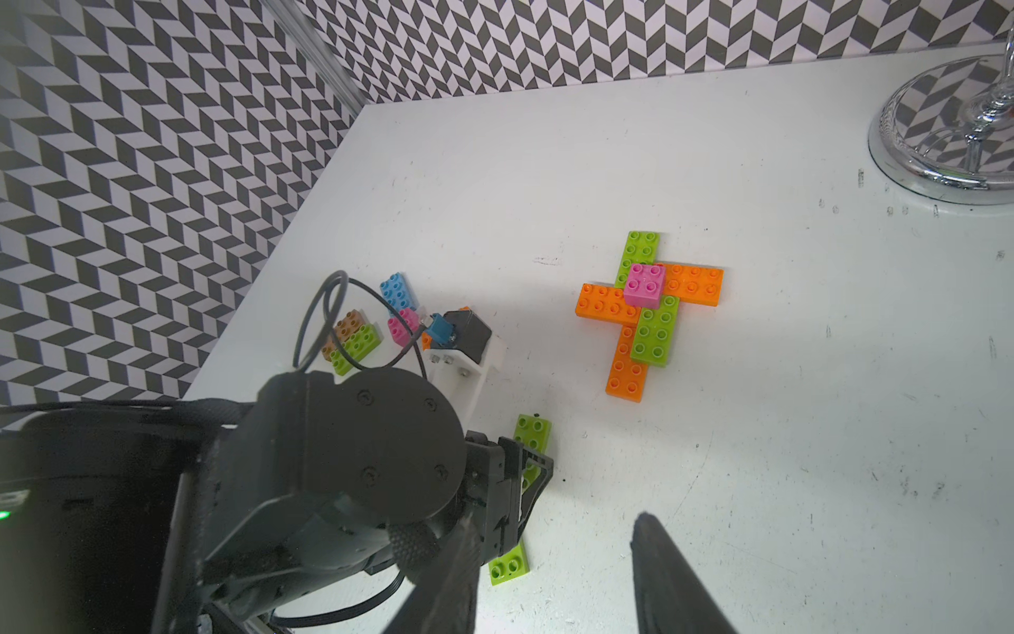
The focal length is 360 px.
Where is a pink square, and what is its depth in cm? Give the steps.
Location: (645, 283)
Endpoints: (641, 307), (647, 265)
Size in the image = √((647 − 641)² + (307 − 265)²) = 42 px
Physical size ≈ 3.7 cm
Depth = focal length × physical size / size in the image = 360 × 3.7 / 42 = 31.7 cm
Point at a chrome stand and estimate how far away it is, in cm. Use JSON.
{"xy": [933, 165], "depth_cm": 27.7}
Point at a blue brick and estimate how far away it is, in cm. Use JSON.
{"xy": [397, 291], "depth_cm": 43.8}
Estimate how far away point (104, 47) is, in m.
0.462
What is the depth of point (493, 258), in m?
0.413
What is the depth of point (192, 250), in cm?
57.3
